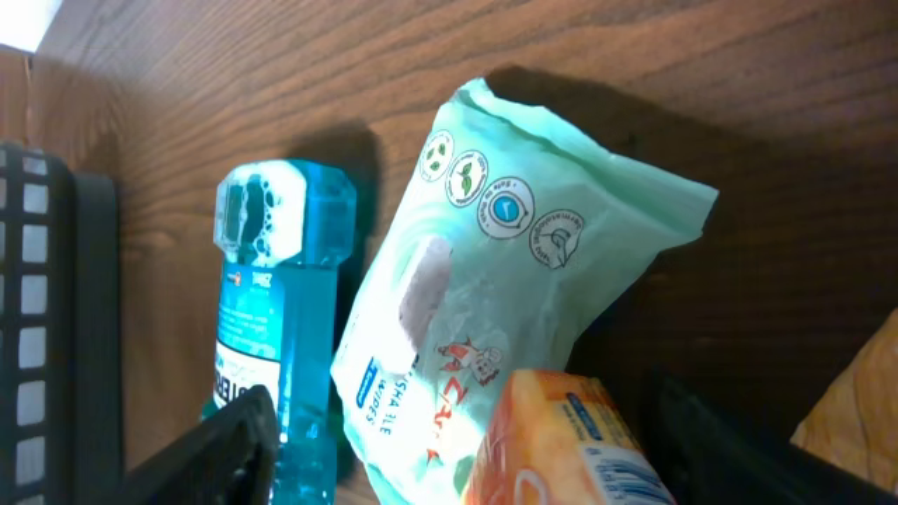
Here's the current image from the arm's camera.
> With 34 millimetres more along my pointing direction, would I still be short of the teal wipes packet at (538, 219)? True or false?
false
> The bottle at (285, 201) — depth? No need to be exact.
156 millimetres
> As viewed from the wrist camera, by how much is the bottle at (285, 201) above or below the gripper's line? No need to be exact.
22 millimetres up
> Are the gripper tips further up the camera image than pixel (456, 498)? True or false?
true
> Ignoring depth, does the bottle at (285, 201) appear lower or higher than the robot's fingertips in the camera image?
higher
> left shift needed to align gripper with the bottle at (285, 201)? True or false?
true
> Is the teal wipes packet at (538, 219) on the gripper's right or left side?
right
